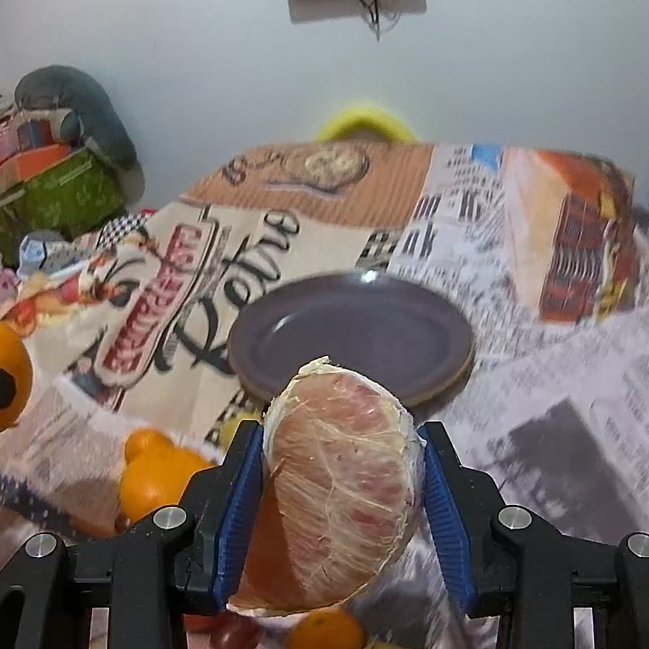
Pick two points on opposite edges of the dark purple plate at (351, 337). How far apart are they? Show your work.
Physical span ≈ 19.4 cm
Edges: (229, 334), (474, 342)
Span in the image = √((474 - 229)² + (342 - 334)²) = 245 px
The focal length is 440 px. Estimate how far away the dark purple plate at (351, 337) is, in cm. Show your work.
Distance = focal length × physical span / span in the image = 440 × 19.4 / 245 = 34.8 cm
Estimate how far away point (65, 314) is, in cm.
40.0
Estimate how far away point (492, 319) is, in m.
0.362
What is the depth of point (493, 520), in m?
0.074
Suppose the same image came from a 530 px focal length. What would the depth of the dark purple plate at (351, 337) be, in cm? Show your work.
Distance = focal length × physical span / span in the image = 530 × 19.4 / 245 = 42.0 cm
